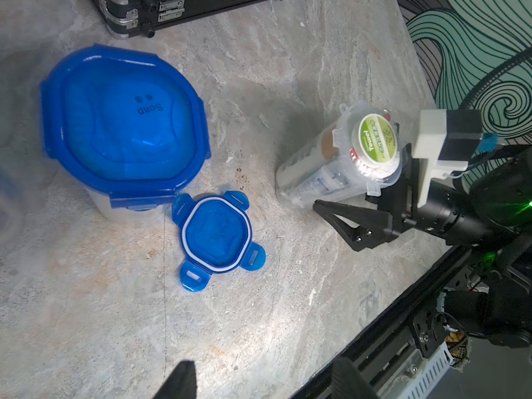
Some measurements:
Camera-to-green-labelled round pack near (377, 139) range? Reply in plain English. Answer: 23.5 cm or so.
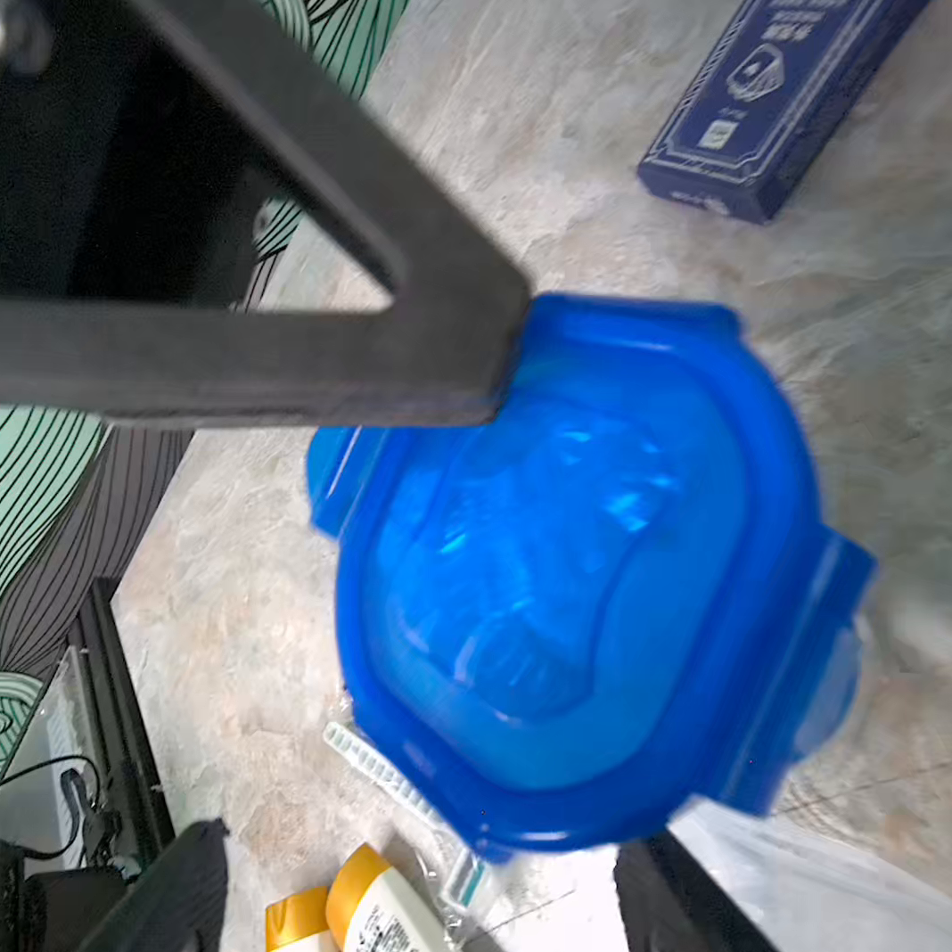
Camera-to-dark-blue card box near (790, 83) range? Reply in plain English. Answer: 22.8 cm or so.
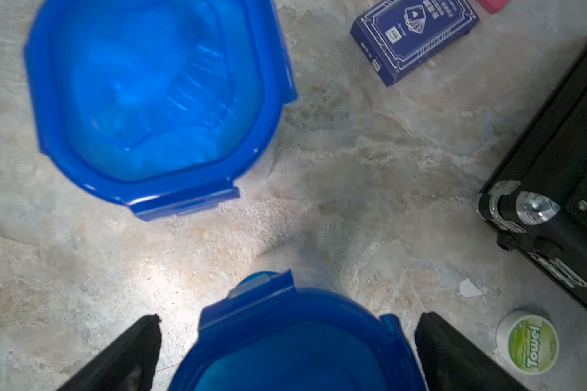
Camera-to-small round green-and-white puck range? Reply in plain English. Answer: 21.9 cm or so.
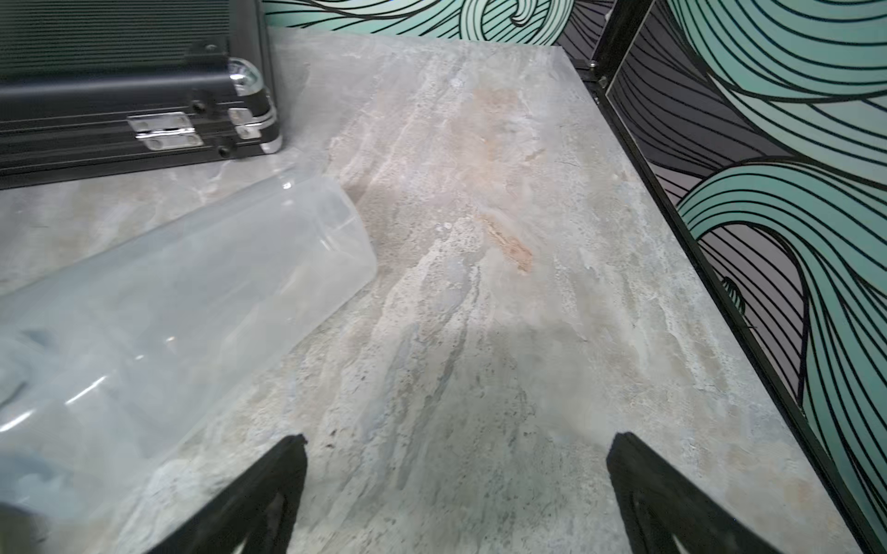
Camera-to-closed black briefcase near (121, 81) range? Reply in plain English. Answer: 19.1 cm or so.
